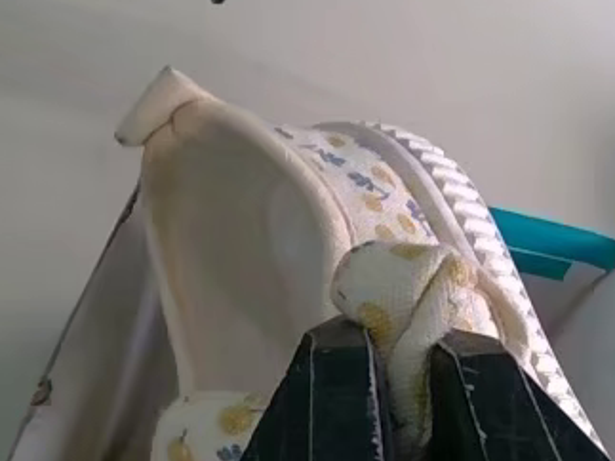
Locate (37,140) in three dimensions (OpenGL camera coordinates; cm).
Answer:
(-11.0, 3.6, -31.6)

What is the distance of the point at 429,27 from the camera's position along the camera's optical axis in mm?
453

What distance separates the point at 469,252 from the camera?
0.14 meters

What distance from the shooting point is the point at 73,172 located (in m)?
0.31

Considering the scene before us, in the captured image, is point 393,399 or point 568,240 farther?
point 568,240

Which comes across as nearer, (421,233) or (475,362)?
(475,362)

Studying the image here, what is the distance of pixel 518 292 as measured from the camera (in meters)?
0.15

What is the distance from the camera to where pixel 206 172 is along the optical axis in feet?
0.52

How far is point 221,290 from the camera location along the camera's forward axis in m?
0.15

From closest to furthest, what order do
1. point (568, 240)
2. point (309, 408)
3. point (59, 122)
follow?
point (309, 408) → point (568, 240) → point (59, 122)

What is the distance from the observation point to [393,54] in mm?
424

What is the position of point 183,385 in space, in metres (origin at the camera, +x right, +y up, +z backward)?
(-0.025, -0.032, -0.154)

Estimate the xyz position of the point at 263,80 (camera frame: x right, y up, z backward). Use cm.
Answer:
(-2.1, 7.2, -38.0)

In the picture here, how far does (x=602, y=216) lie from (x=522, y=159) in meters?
0.05

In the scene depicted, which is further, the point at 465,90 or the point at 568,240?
the point at 465,90

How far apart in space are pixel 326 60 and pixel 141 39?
93 millimetres

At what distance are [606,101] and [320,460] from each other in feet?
1.40

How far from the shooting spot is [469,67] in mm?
433

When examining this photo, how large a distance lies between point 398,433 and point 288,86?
0.31 m

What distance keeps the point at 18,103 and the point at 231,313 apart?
0.22 metres

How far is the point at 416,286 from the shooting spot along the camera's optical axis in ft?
0.29

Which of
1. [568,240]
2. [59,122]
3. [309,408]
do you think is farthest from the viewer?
[59,122]
